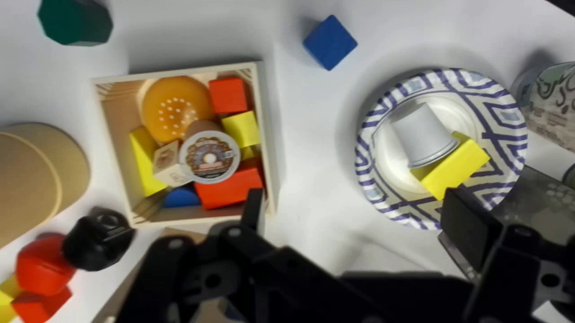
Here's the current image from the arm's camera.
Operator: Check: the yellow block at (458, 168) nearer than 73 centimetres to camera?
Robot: Yes.
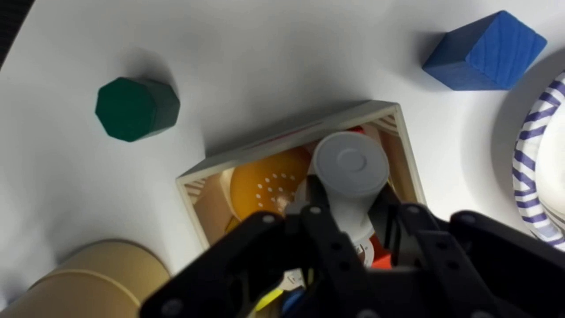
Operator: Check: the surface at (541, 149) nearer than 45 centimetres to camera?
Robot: Yes.
